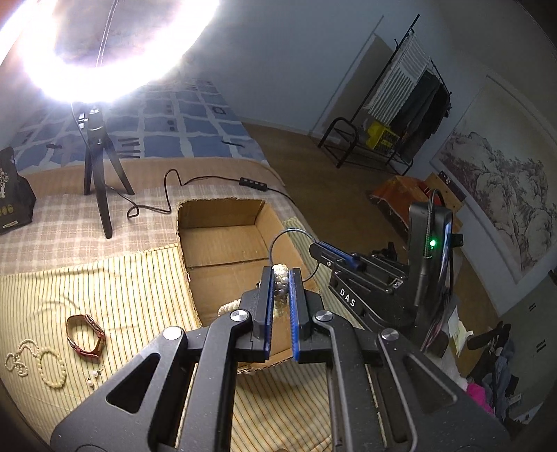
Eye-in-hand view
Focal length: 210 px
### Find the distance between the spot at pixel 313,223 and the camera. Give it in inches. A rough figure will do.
44in

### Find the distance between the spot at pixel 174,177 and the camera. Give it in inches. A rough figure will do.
17in

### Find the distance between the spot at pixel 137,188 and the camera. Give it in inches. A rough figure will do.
14in

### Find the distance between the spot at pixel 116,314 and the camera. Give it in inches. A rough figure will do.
8in

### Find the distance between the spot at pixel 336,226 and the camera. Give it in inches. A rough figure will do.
46in

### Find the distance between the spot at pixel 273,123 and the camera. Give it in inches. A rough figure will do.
71in

